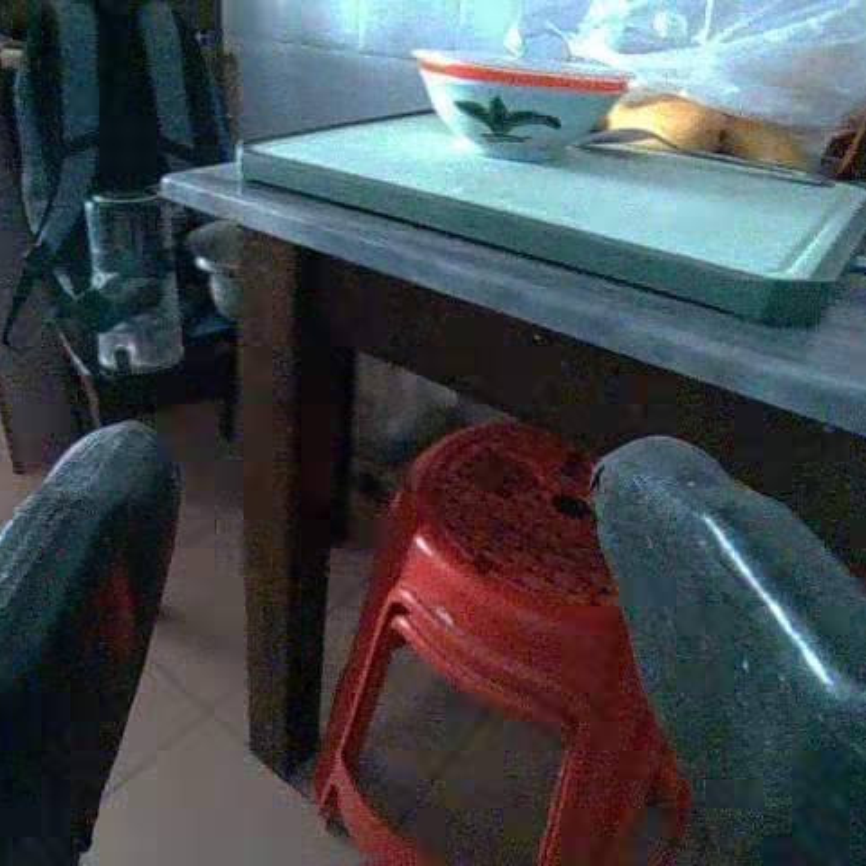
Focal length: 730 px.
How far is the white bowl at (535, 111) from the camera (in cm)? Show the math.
Actual size: about 12.2 cm
Edge pixels: (428, 98), (607, 121)
Size in pixels = sqrt((607 - 428)^2 + (121 - 98)^2) = 180 px
Depth = focal length * actual size / size in pixels = 730 * 12.2 / 180 = 49.5 cm
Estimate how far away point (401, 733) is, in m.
0.914
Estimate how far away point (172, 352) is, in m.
0.871
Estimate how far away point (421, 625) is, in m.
0.576
